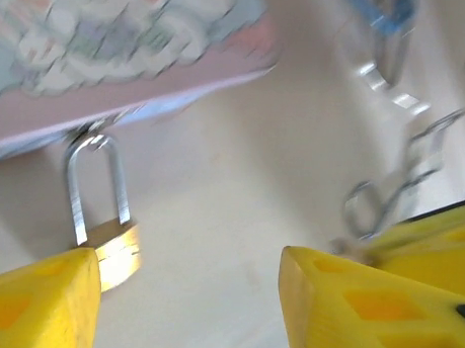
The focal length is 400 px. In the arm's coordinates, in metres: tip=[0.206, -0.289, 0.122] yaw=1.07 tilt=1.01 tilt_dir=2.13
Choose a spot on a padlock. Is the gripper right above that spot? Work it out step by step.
Padlock: pixel (106, 251)
Where the gripper would land: (44, 267)
Gap right in the image ≈ 0.018 m
Gap up in the image ≈ 0.006 m
Image right, in the arm's axes = (cos(yaw), sin(yaw)) = (cos(1.07), sin(1.07)) = (0.480, 0.877)
Image up, in the arm's axes = (-sin(yaw), cos(yaw)) = (-0.877, 0.480)
Move = gap right · image right + gap up · image up = 0.018 · (0.480, 0.877) + 0.006 · (-0.877, 0.480) = (0.003, 0.019) m
Goal = tip + move = (0.206, -0.289) + (0.003, 0.019) = (0.209, -0.270) m
Length of the move = √(0.003² + 0.019²) = 0.019 m
Lined up (within 0.02 m)? 0.019 < 0.02, so yes
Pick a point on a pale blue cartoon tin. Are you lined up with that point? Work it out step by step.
Pale blue cartoon tin: pixel (62, 29)
Where the gripper would land: (44, 267)
Gap right in the image ≈ -0.028 m, after correcting for the viewing angle (in raw pixels, the point is right of the landing spot)
Gap up in the image ≈ 0.068 m
Image right, in the arm's axes = (cos(yaw), sin(yaw)) = (cos(1.07), sin(1.07)) = (0.480, 0.877)
Image up, in the arm's axes = (-sin(yaw), cos(yaw)) = (-0.877, 0.480)
Move = gap right · image right + gap up · image up = -0.028 · (0.480, 0.877) + 0.068 · (-0.877, 0.480) = (-0.073, 0.008) m
Goal = tip + move = (0.206, -0.289) + (-0.073, 0.008) = (0.133, -0.281) m
Length of the move = √((-0.073)² + 0.008²) = 0.073 m
Lined up (within 0.02 m)? 0.073 ≥ 0.02, so no
